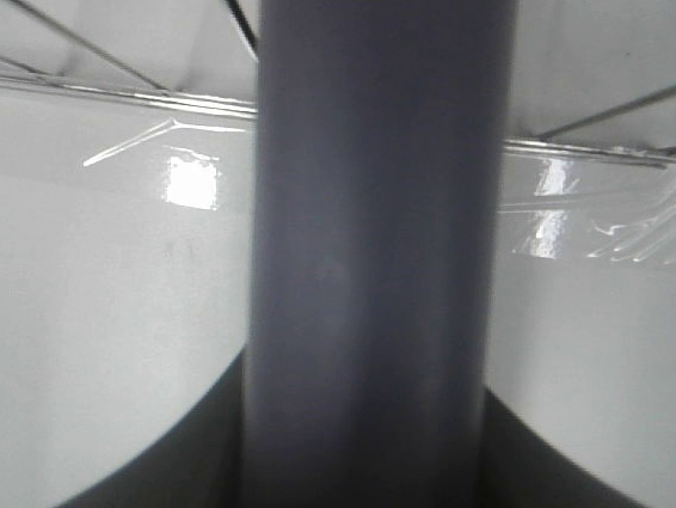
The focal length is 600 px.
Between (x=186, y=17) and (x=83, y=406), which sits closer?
(x=186, y=17)

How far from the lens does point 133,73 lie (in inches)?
7.06

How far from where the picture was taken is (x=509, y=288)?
0.187 m

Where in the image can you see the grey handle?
[373, 263]

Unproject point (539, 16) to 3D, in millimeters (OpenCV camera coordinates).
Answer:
(58, -69, 170)

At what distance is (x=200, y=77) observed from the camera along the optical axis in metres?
0.179

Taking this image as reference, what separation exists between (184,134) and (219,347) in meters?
0.068

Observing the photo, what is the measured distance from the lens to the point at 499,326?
189mm

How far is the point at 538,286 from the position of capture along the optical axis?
0.186 meters

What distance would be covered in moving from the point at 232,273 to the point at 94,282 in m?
0.044

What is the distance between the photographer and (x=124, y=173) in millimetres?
186

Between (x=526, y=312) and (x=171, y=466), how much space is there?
0.135 metres

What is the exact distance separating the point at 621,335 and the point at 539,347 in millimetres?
25

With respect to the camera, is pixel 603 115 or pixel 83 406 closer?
pixel 603 115

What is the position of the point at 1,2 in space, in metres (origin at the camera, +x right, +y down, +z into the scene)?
(-0.100, -0.075, 0.177)

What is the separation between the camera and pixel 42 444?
0.668 feet

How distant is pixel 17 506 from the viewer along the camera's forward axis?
208 millimetres
